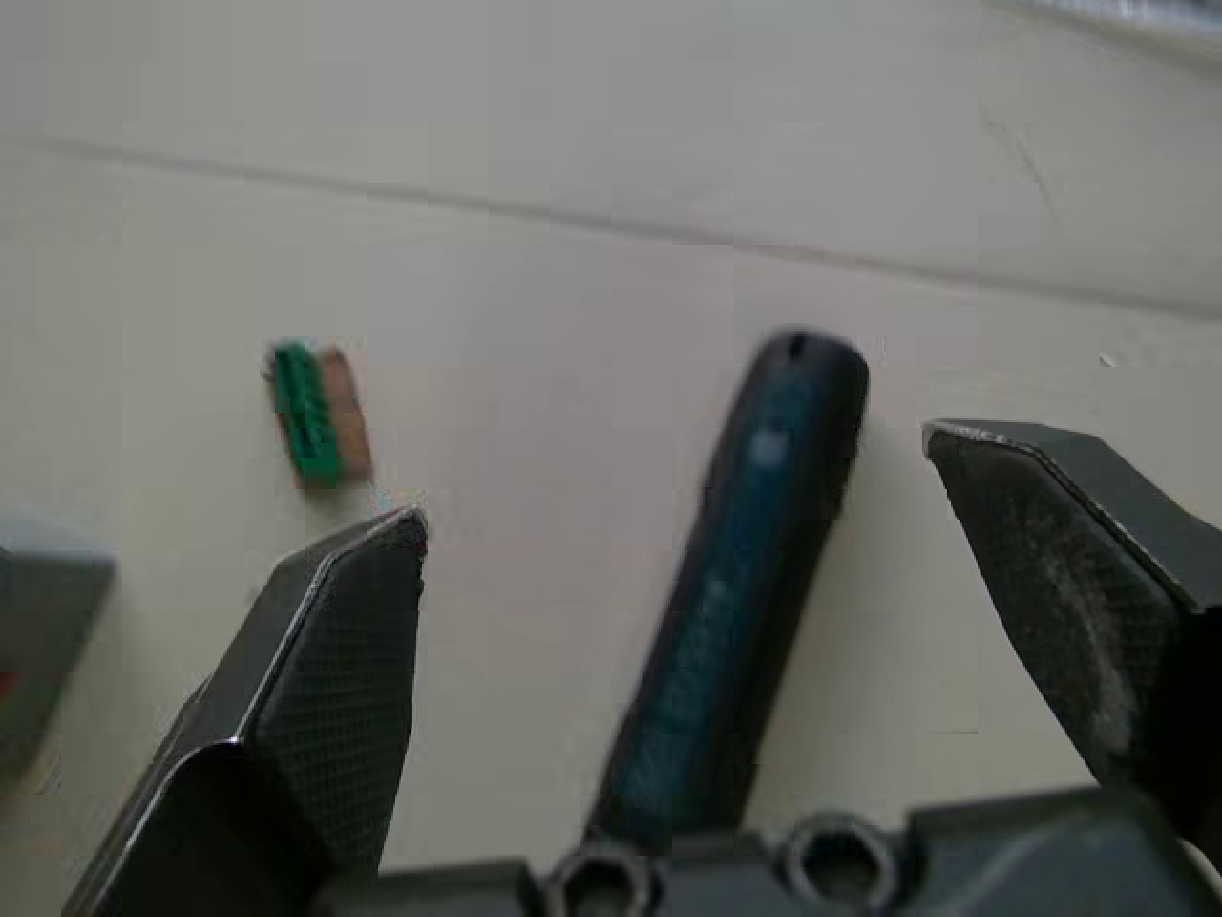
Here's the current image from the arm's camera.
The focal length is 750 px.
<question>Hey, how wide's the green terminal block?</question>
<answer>Around 1.4 centimetres across.</answer>
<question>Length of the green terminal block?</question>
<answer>That's around 4.2 centimetres.</answer>
